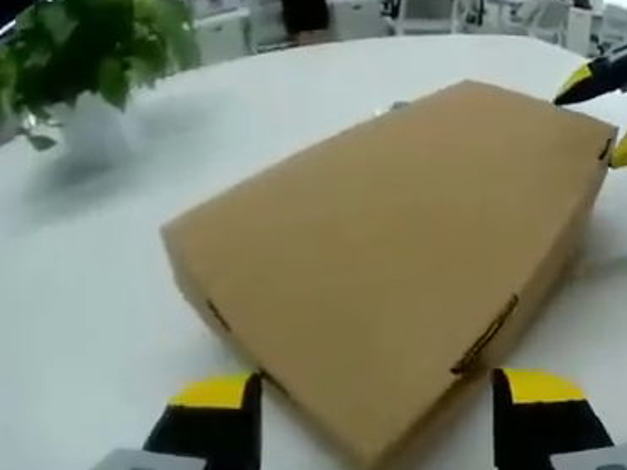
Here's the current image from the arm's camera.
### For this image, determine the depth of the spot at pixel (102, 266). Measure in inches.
12.3 in

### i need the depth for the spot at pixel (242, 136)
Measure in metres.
0.484 m

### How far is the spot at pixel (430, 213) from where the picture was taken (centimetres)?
15.0 cm

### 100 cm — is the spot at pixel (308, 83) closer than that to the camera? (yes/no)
yes

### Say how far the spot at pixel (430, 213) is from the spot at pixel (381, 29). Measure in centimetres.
302.2 cm

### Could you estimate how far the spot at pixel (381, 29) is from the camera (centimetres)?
260.1 cm

